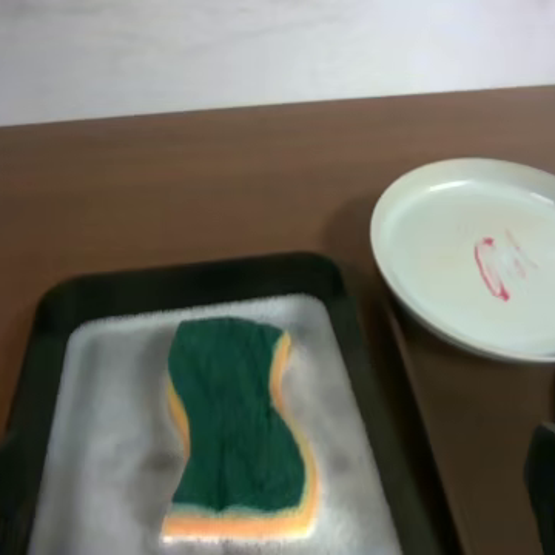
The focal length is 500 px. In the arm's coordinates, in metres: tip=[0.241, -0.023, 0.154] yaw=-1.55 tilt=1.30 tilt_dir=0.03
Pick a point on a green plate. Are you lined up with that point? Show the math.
Green plate: at (509, 258)
Spot straight below the gripper: below the picture
Error right in the picture ~ 0.164 m
Error up in the picture ~ 0.238 m
Picture right, in the arm's axes = (cos(yaw), sin(yaw)) = (cos(-1.55), sin(-1.55)) = (0.021, -1.000)
Picture up, in the arm's axes = (-sin(yaw), cos(yaw)) = (1.000, 0.021)
Move = error right * picture right + error up * picture up = 0.164 * (0.021, -1.000) + 0.238 * (1.000, 0.021) = (0.241, -0.159) m
New position = tip + move = (0.241, -0.023) + (0.241, -0.159) = (0.482, -0.182) m
Length of the move = sqrt(0.241**2 + (-0.159)**2) = 0.289 m
Lined up (within 0.02 m)? 0.289 >= 0.02, so no
